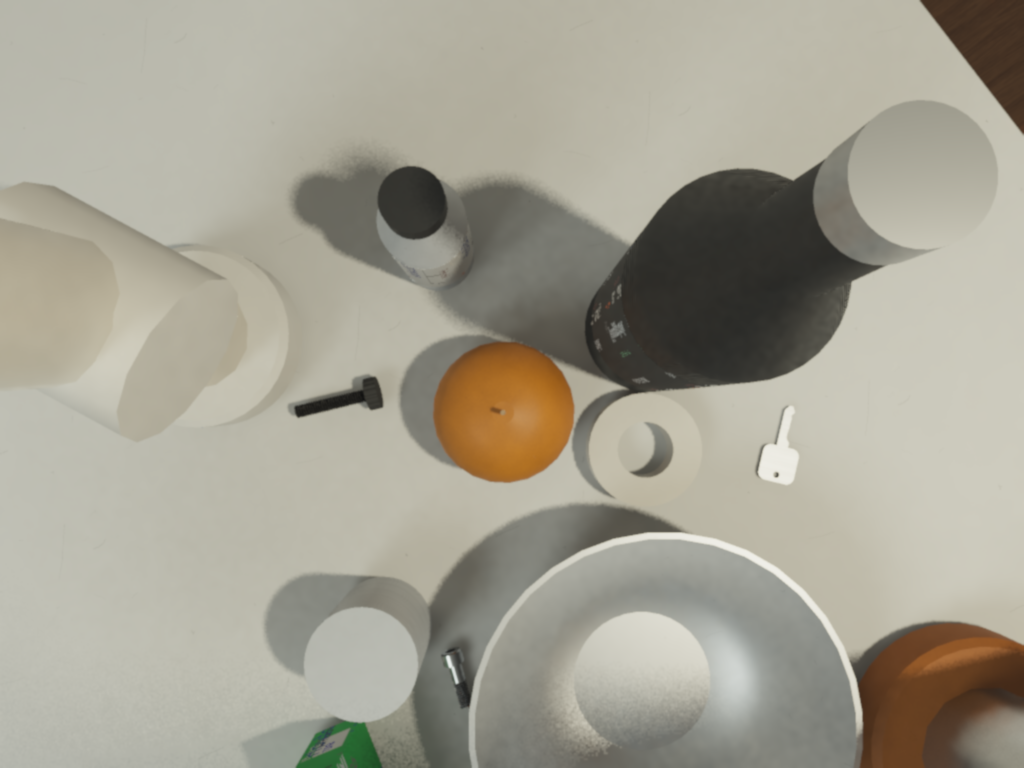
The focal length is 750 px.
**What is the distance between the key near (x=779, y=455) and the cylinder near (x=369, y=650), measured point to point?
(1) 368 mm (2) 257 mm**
(2)

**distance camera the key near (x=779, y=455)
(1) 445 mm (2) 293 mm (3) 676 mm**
(1)

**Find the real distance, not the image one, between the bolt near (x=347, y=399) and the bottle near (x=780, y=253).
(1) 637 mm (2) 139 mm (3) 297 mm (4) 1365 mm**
(3)

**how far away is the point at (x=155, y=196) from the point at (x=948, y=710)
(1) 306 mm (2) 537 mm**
(2)

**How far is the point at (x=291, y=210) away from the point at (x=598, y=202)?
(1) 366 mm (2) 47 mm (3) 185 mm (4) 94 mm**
(3)

